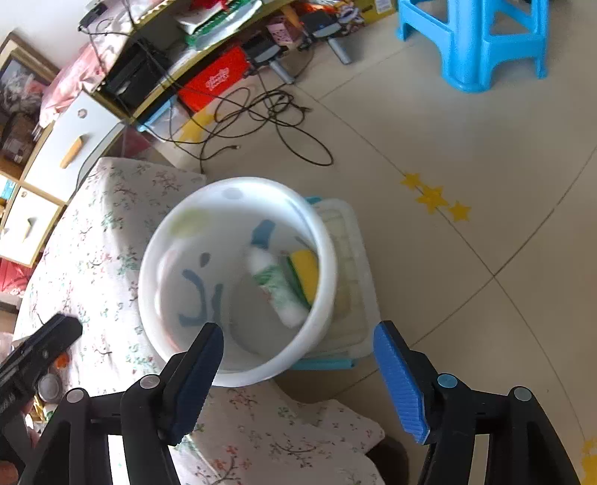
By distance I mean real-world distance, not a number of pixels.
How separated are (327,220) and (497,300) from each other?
1.032ft

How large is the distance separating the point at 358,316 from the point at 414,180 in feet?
0.911

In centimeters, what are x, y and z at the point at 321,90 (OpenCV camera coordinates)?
(6.3, -41.6, 55.7)

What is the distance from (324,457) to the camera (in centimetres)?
20.6

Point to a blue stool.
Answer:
[481,41]

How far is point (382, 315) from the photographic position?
38.1 cm

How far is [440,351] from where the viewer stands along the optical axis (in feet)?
1.090

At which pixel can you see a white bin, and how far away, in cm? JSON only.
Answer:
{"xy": [239, 183], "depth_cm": 22.2}

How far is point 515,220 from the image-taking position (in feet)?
1.103

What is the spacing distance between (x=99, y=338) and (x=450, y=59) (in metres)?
0.836

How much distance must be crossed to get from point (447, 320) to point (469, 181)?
10.06 inches

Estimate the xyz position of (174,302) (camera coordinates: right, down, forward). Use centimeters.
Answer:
(-12.4, 5.0, 23.3)

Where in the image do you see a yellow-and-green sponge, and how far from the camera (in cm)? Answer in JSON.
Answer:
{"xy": [306, 271], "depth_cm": 26.2}

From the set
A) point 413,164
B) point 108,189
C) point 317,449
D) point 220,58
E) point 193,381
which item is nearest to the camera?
point 193,381

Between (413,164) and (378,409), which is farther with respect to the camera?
(413,164)

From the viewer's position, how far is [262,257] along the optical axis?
0.275 meters

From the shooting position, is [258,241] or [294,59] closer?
[258,241]

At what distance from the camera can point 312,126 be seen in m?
0.531

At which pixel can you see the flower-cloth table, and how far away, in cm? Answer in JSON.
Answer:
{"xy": [97, 243], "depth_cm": 29.8}

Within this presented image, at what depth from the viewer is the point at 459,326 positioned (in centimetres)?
33.3

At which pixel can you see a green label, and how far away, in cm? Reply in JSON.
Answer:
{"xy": [278, 287], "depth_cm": 26.7}

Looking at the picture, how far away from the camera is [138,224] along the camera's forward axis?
287mm
